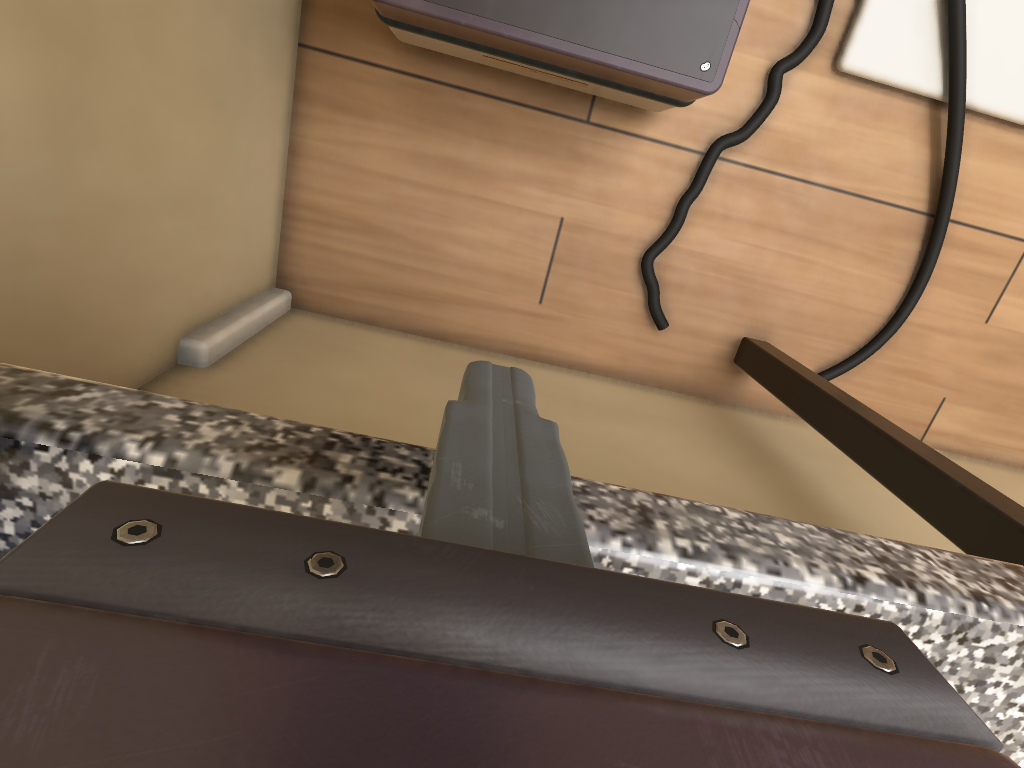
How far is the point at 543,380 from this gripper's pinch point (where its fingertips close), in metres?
0.708

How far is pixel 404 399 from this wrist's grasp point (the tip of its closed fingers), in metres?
0.531

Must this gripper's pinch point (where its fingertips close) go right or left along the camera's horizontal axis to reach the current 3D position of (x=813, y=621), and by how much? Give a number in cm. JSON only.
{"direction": "right", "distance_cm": 4.8}

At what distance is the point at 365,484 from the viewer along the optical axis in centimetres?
20.3

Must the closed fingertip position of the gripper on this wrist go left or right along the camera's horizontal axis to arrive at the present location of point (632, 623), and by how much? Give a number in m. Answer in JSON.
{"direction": "right", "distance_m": 0.021}

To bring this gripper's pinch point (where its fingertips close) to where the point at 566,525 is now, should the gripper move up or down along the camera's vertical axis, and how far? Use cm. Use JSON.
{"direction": "down", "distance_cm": 2.1}

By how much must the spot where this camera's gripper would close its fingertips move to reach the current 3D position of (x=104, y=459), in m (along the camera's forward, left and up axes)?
(0.004, 0.130, -0.021)

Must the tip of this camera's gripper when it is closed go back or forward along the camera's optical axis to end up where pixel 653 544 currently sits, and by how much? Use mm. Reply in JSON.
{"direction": "forward", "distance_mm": 27}

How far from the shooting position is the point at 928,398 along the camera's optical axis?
1.019 meters

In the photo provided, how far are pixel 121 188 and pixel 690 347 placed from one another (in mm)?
812

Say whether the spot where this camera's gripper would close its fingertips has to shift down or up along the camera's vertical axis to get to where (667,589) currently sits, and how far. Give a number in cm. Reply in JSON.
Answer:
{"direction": "down", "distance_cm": 2.3}

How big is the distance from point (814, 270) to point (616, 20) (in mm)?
553

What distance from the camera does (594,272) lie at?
0.921m

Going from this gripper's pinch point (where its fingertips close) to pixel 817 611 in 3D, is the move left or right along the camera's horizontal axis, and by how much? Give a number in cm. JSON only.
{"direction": "right", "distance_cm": 5.0}

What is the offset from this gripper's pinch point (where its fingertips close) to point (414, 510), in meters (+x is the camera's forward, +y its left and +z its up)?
(0.016, 0.028, -0.040)

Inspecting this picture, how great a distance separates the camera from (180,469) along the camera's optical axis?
0.192 meters

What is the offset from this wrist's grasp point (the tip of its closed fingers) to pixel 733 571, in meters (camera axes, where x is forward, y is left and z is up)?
(0.029, -0.090, -0.067)

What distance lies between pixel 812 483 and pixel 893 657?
78.1 centimetres

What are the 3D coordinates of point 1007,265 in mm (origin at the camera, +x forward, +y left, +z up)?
(936, -820, 196)

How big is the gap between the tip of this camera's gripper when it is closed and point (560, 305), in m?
0.770
